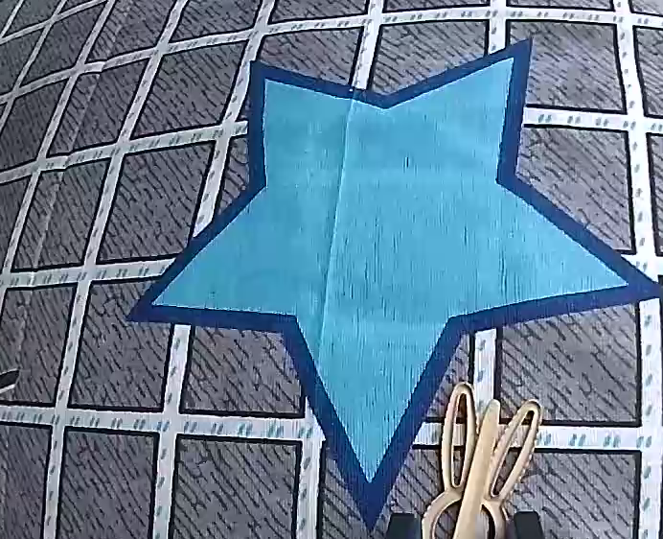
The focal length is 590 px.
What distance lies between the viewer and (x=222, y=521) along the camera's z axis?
5.25 inches

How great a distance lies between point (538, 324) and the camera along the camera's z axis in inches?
5.17

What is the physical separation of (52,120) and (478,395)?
0.185 metres

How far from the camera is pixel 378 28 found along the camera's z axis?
7.15 inches

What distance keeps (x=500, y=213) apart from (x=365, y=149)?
0.138 ft

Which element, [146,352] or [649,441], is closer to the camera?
[649,441]

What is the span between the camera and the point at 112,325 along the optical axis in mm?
164

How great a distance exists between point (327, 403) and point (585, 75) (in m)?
0.118

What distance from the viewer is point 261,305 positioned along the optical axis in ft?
0.499

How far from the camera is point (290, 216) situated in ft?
0.525

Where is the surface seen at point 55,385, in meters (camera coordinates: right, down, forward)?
(-0.084, 0.030, 0.162)

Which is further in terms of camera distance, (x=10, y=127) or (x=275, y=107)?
(x=10, y=127)

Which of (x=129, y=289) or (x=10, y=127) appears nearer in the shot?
(x=129, y=289)

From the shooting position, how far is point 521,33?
0.168 meters

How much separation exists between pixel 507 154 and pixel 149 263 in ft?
0.341

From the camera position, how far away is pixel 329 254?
0.501 ft

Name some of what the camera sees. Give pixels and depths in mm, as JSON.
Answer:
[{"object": "beige rabbit-shaped hair clip", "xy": [480, 490], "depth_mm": 120}]

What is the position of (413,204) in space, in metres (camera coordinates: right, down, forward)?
(0.021, -0.017, 0.152)
